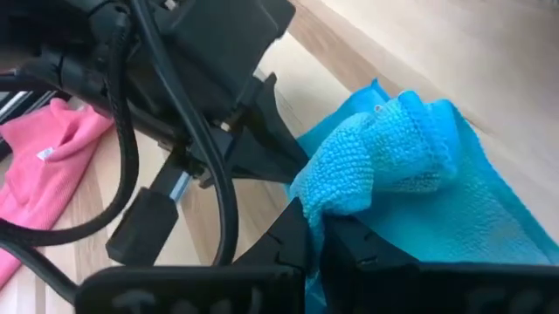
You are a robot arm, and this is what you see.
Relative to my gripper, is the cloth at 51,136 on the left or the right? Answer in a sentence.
From the hand's current position, the cloth at 51,136 is to the left.
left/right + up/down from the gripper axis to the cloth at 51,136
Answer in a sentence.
The in-plane displacement from the gripper axis to the cloth at 51,136 amounts to 31.0 cm to the left and 4.5 cm down.
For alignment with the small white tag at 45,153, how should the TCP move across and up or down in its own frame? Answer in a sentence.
To center the small white tag at 45,153 on the tool axis, the gripper moves 30.8 cm to the left and 6.3 cm down.
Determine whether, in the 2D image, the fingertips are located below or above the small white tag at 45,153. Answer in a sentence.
The fingertips appear below the small white tag at 45,153 in the 2D image.
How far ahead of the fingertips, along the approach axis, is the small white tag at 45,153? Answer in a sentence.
Only counting the approach direction, the small white tag at 45,153 is forward of the fingertip plane by 23.7 cm.
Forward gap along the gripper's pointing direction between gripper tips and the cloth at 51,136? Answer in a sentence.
To be level with the cloth at 51,136, the gripper must still advance 25.6 cm.
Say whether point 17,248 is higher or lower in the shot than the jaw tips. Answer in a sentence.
In the shot, point 17,248 appears lower than the jaw tips.
